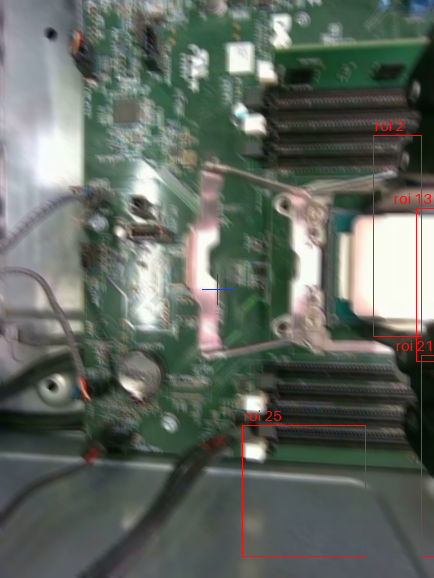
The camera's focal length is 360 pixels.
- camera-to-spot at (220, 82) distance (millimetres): 162
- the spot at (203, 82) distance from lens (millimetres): 163
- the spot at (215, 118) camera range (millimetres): 163
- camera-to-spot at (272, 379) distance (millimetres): 146
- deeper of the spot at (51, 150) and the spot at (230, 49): spot at (51, 150)
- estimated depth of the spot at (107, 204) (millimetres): 168
